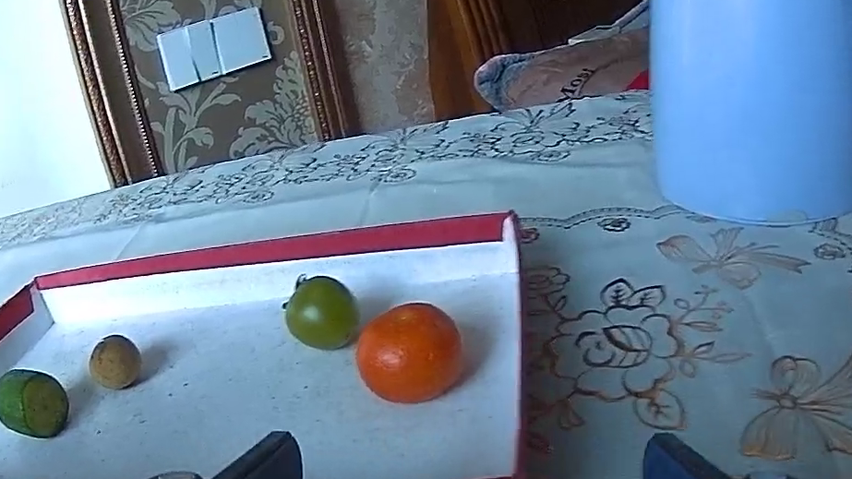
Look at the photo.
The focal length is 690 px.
The orange seen at (407, 354) or the light blue electric kettle: which is more compact in the real world? orange
Is the green tomato-like fruit seen at (319, 309) less than 76 millimeters wide? (yes/no) yes
From the green tomato-like fruit seen at (319, 309) to the light blue electric kettle seen at (771, 80): what is the 3D move in camera-relative left/right, up/down and forward/back? I need it in mm. Use signs: + is right and up and forward. 234, 123, 39
Is the orange seen at (407, 354) found to the left or right of the light blue electric kettle in this wrist-cam image? left
In the image, is the orange seen at (407, 354) up or down from the light blue electric kettle? down
